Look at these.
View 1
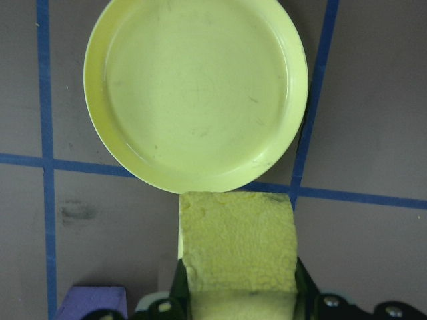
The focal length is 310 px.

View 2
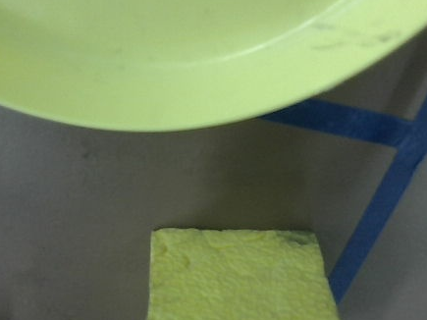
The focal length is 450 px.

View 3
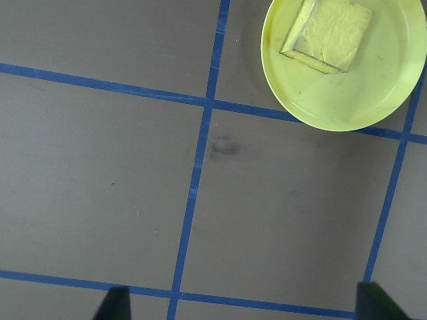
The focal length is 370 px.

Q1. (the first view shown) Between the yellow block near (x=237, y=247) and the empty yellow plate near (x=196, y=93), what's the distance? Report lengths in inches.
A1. It comes to 6.6 inches.

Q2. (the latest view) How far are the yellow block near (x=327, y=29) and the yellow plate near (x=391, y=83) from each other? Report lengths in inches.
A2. Straight line: 4.9 inches.

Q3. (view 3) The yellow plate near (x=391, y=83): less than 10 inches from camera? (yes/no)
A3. No.

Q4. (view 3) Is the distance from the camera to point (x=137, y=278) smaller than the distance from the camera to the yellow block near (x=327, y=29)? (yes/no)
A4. No.

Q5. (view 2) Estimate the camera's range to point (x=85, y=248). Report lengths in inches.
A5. Depth: 6.5 inches.

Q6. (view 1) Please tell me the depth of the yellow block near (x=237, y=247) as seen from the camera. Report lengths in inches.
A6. It's roughly 5.6 inches from the lens.

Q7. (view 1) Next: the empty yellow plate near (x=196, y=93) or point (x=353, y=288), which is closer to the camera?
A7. That would be the empty yellow plate near (x=196, y=93).

